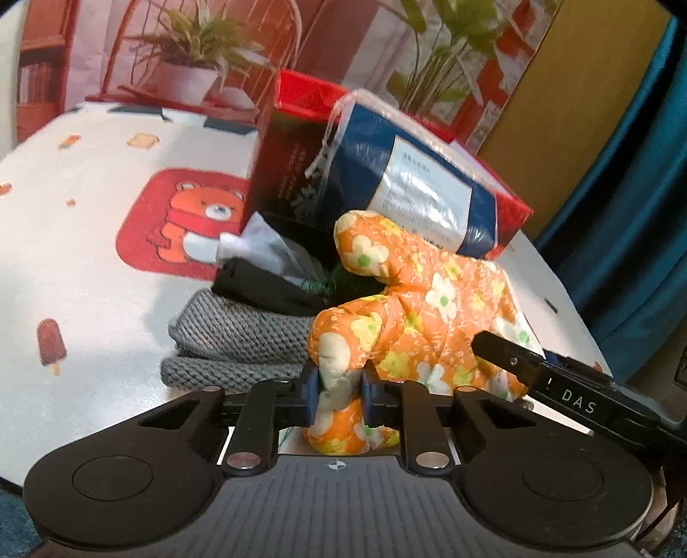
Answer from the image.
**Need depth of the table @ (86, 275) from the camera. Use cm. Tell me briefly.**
Somewhere near 18.9 cm.

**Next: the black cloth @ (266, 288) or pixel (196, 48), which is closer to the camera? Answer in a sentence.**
The black cloth @ (266, 288) is closest.

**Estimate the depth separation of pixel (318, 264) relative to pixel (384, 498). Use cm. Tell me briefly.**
by 20.2 cm

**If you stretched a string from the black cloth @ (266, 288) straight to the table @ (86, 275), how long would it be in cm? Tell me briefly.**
Around 14.7 cm.

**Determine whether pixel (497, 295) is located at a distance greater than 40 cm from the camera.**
no

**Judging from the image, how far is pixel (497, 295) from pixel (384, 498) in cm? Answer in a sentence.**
My estimate is 18.7 cm.

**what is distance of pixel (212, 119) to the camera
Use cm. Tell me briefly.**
Close to 46.6 cm.

